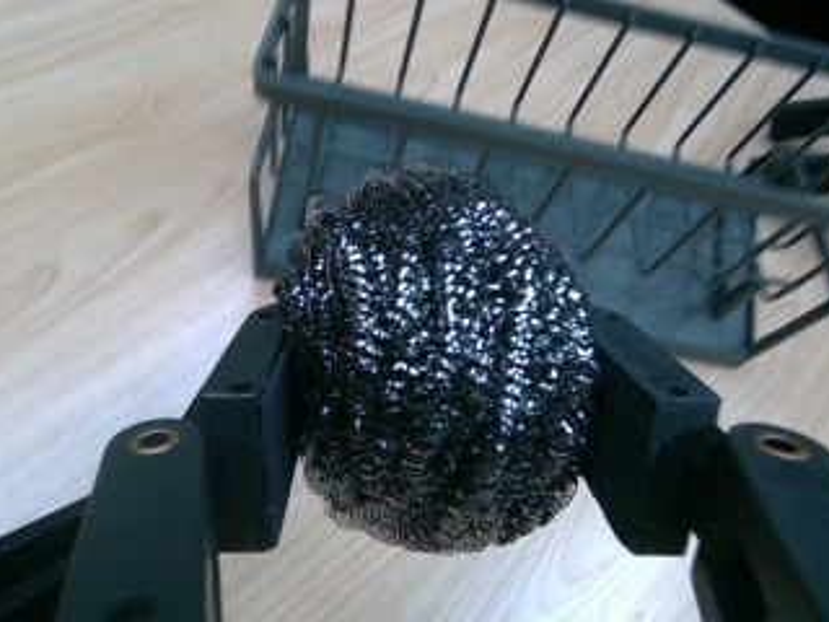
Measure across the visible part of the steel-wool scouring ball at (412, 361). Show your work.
Actual size ~ 4.3 cm
Opposite edges: (297, 380), (589, 332)
Size in pixels = sqrt((589 - 297)**2 + (380 - 332)**2) = 296 px
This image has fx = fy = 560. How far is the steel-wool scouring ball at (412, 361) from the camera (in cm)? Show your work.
Distance from the camera = focal length * actual size / size in pixels = 560 * 4.3 / 296 = 8.1 cm
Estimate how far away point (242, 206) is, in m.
0.263
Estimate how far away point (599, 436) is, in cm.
8.3
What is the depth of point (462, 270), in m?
0.078
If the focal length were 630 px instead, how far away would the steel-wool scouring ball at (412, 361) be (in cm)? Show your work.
Distance from the camera = focal length * actual size / size in pixels = 630 * 4.3 / 296 = 9.2 cm
